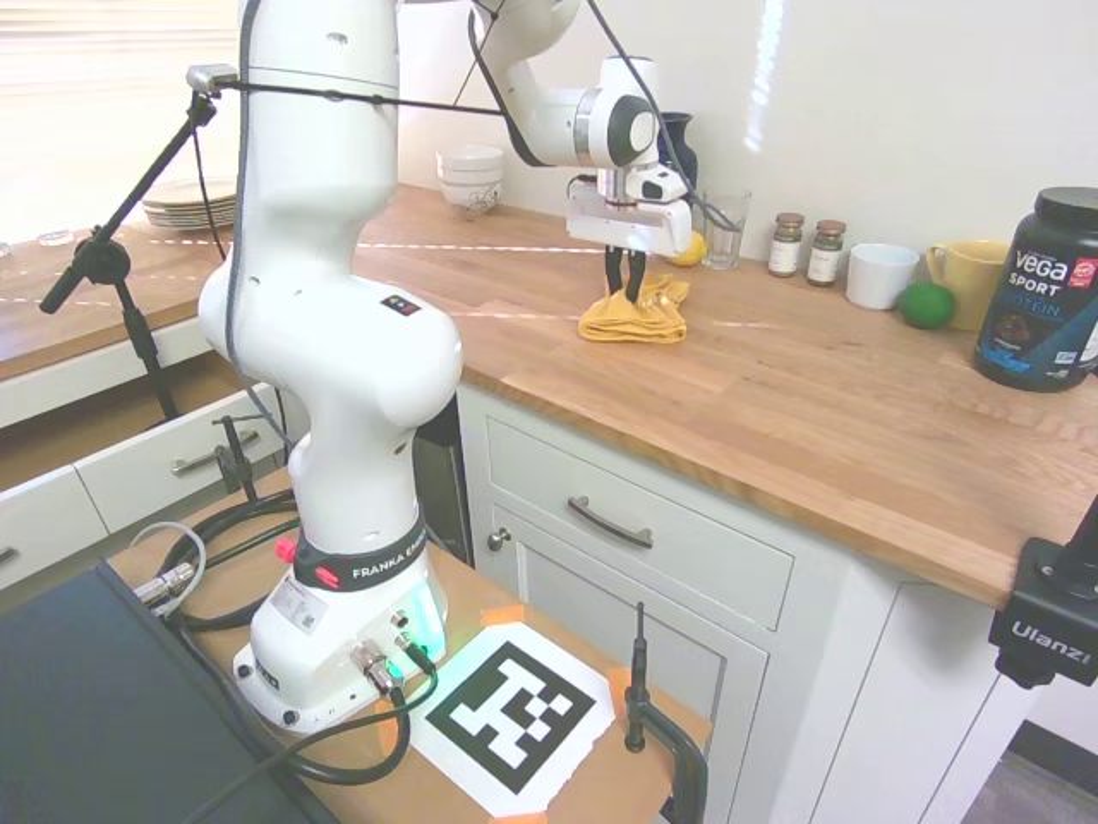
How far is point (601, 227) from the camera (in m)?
1.019
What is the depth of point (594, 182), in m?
1.009
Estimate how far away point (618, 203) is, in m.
0.968
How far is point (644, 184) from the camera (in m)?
0.926
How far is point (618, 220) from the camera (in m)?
0.995
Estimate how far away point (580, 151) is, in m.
0.853
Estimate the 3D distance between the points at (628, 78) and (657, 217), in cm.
18.7
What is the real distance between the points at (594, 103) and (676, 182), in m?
0.172
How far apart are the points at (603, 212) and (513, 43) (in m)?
0.358
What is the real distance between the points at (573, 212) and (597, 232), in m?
0.051
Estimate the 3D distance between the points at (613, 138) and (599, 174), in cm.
13.2
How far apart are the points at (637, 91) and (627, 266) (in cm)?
25.2
